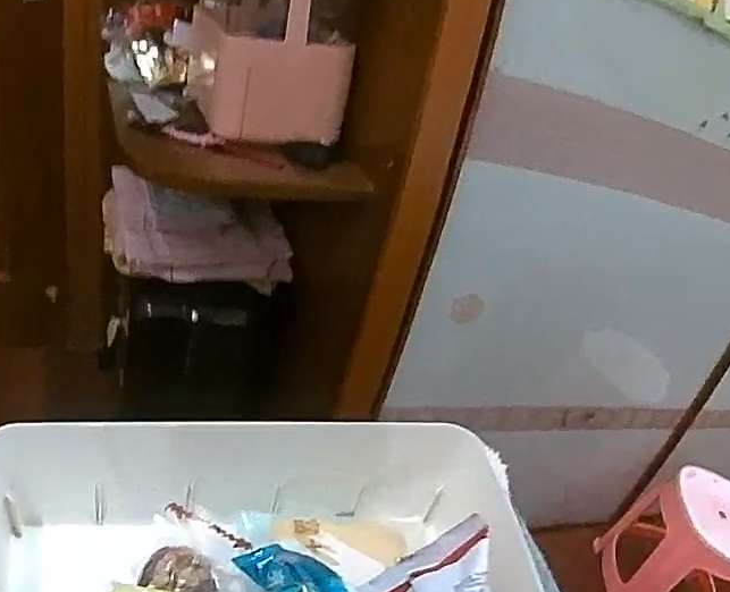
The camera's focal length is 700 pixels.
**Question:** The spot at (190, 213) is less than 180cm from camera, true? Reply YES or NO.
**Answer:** YES

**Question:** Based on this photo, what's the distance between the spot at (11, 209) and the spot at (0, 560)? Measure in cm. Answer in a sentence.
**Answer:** The Euclidean distance from the spot at (11, 209) to the spot at (0, 560) measures 113.7cm.

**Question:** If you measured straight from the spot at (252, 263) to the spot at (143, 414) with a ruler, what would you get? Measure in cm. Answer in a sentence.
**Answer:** The spot at (252, 263) and the spot at (143, 414) sit about 34.3cm from each other.

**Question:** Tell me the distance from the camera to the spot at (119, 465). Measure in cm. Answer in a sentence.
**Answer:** Relative to the camera, the spot at (119, 465) sits at a depth of 39.4cm.

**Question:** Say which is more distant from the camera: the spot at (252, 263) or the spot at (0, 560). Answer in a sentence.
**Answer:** Depth comparison of the spot at (252, 263) and the spot at (0, 560): the farther is the spot at (252, 263).

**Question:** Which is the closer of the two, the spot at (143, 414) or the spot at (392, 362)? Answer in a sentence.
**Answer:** Of the spot at (143, 414) and the spot at (392, 362), nearest the camera position is the spot at (392, 362).

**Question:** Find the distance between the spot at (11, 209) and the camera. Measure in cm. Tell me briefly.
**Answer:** The spot at (11, 209) lies at roughly 130.6cm from the camera.

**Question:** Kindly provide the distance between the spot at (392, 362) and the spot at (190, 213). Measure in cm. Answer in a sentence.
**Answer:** The estimated distance from the spot at (190, 213) to the spot at (392, 362) is 42.1cm.

